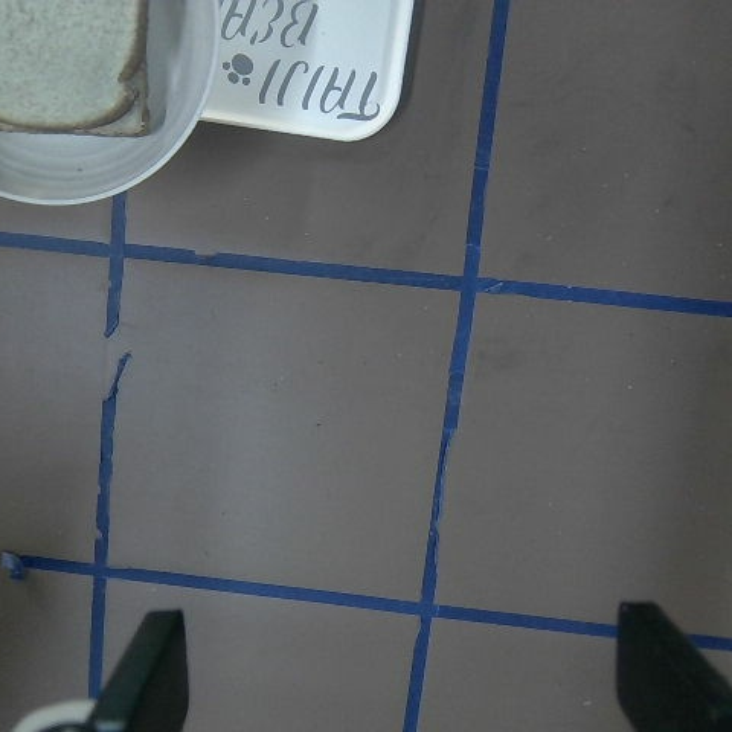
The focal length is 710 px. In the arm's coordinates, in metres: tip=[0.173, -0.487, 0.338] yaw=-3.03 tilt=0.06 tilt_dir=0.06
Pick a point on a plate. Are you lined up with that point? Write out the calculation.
Plate: at (52, 176)
Spot straight below the gripper: (393, 404)
Gap right in the picture: about -0.202 m
Gap up in the picture: about 0.149 m
Picture right, in the arm's axes = (cos(yaw), sin(yaw)) = (cos(-3.03), sin(-3.03)) = (-0.994, -0.111)
Picture up, in the arm's axes = (-sin(yaw), cos(yaw)) = (0.111, -0.994)
Move = gap right * picture right + gap up * picture up = -0.202 * (-0.994, -0.111) + 0.149 * (0.111, -0.994) = (0.217, -0.126) m
Goal = tip + move = (0.173, -0.487) + (0.217, -0.126) = (0.390, -0.613) m
Length of the move = sqrt(0.217^2 + (-0.126)^2) = 0.251 m
Lined up (within 0.02 m)? 0.251 >= 0.02, so no
